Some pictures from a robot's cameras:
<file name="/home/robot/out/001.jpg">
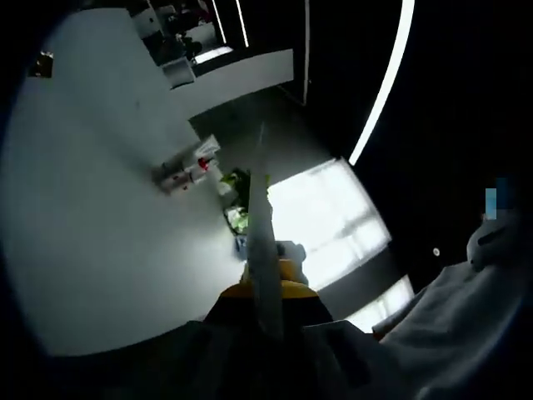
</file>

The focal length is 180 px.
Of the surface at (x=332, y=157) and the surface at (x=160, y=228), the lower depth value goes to the surface at (x=160, y=228).
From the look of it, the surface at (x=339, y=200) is 2.7 meters from the camera.
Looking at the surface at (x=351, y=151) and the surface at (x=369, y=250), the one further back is the surface at (x=351, y=151).
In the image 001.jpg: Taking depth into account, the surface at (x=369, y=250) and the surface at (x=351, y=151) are 1.8 meters apart.
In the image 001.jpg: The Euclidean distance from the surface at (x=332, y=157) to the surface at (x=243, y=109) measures 2.1 meters.
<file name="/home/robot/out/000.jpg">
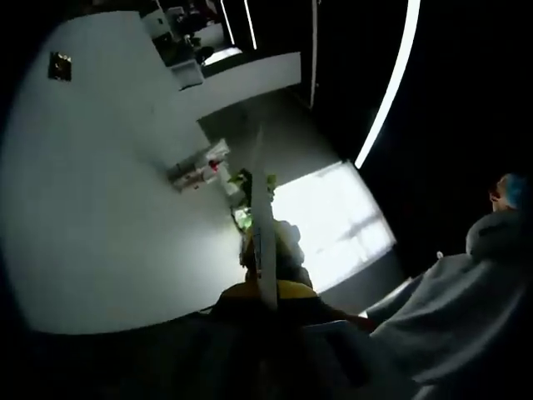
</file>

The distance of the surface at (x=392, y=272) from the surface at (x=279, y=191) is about 2.4 meters.
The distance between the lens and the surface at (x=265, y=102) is 3.6 meters.
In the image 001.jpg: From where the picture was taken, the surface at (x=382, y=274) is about 2.2 meters away.
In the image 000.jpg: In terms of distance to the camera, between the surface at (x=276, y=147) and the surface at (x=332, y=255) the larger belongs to the surface at (x=276, y=147).
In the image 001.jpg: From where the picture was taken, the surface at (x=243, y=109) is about 3.4 meters away.
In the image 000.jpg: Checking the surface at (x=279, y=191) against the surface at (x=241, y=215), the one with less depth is the surface at (x=241, y=215).
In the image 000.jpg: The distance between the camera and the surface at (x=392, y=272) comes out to 2.2 meters.
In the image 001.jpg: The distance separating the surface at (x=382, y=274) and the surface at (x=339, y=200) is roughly 1.4 meters.
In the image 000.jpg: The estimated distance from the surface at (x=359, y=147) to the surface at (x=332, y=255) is 2.0 meters.
